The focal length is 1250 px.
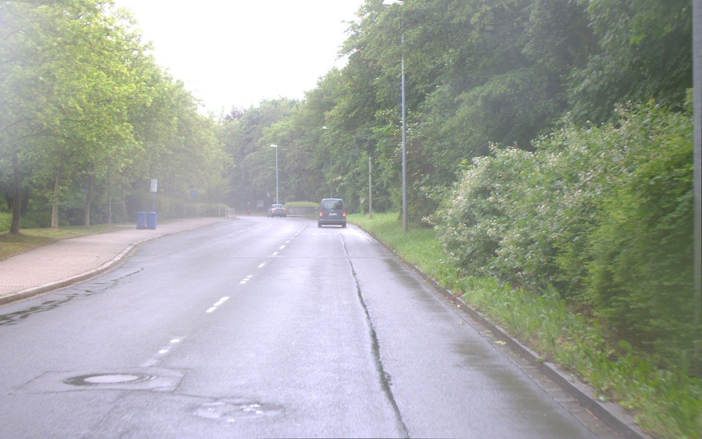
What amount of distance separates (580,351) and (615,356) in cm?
63

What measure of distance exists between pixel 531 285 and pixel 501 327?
393 cm

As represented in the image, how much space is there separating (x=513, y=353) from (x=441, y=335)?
167 cm

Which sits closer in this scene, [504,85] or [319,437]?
[319,437]

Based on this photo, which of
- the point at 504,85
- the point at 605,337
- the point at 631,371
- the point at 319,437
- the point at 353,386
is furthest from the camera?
the point at 504,85

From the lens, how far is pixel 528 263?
1598 cm

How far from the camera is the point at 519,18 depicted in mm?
40658

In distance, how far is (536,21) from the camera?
125ft

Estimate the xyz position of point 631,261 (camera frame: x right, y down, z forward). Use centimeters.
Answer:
(224, 36, 991)

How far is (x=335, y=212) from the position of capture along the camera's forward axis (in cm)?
7748

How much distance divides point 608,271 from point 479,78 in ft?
99.9

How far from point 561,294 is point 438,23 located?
2639cm

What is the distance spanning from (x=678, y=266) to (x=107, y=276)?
18.9 metres

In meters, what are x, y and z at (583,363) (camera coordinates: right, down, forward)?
(1.97, 1.23, 10.49)

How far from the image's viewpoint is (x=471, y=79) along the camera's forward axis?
40.5 m

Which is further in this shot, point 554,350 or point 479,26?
point 479,26

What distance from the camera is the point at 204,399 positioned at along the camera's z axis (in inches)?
380

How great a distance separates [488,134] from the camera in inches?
1389

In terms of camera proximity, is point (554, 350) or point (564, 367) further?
point (554, 350)

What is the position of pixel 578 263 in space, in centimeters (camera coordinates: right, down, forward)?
(255, 53, 1388)

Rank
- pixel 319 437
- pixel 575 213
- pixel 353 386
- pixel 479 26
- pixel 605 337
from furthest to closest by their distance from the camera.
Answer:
pixel 479 26 → pixel 575 213 → pixel 605 337 → pixel 353 386 → pixel 319 437

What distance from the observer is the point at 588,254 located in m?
13.6

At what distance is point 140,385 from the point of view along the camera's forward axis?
33.4 feet
